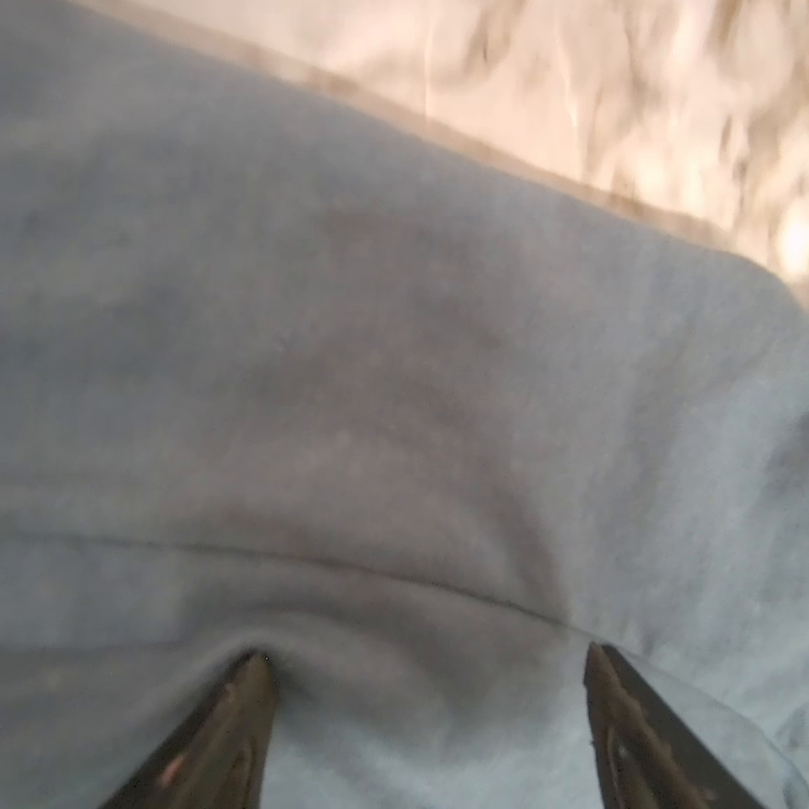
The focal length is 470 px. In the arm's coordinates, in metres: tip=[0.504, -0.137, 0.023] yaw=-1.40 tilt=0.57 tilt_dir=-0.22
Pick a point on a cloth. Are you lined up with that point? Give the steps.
Cloth: at (274, 334)
Where the gripper would land: (418, 664)
Offset right in the picture ≈ -0.029 m
Offset up in the picture ≈ 0.065 m
Picture right, in the arm's axes = (cos(yaw), sin(yaw)) = (cos(-1.40), sin(-1.40)) = (0.170, -0.985)
Picture up, in the arm's axes = (-sin(yaw), cos(yaw)) = (0.985, 0.170)
Move = offset right × picture right + offset up × picture up = -0.029 × (0.170, -0.985) + 0.065 × (0.985, 0.170) = (0.059, 0.040) m
New position = tip + move = (0.504, -0.137) + (0.059, 0.040) = (0.563, -0.097) m
Distance to move = √(0.059² + 0.040²) = 0.071 m
Lined up (within 0.02 m)? 0.071 ≥ 0.02, so no
